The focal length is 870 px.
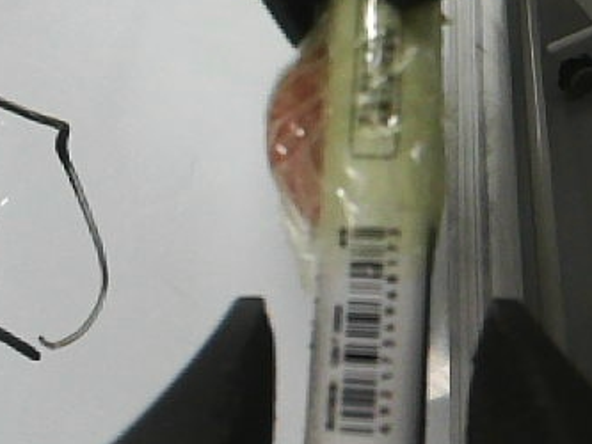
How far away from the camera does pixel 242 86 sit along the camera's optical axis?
0.281 m

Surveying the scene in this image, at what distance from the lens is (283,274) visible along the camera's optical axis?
0.818 feet

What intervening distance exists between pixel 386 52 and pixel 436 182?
0.017 m

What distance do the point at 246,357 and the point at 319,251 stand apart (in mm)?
16

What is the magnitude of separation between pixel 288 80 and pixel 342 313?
0.035m

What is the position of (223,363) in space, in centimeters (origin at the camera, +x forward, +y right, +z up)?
(9.5, -0.7, -1.5)

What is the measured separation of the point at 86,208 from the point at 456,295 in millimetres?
107

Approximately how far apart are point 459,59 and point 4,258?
0.153 meters

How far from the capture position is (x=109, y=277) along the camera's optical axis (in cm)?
24.8

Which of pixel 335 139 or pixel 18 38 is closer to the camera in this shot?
pixel 335 139

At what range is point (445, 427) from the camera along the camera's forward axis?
229mm

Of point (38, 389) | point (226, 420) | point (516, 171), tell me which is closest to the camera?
point (226, 420)

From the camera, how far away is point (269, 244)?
0.254 meters

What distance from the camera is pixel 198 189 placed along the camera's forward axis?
262 mm

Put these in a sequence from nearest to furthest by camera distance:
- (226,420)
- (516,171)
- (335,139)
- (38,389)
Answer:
(226,420) < (335,139) < (38,389) < (516,171)

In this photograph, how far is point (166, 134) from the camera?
272 mm

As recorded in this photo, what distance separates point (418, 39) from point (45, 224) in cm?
17.2

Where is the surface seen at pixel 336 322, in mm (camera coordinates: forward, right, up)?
(101, 5, -11)

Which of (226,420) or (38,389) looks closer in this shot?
(226,420)

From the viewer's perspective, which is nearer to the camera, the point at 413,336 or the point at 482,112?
the point at 413,336

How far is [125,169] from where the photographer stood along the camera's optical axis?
0.265 m

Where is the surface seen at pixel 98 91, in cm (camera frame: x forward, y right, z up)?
(27.9, -6.2, 4.1)

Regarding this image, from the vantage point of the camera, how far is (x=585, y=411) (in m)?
0.087
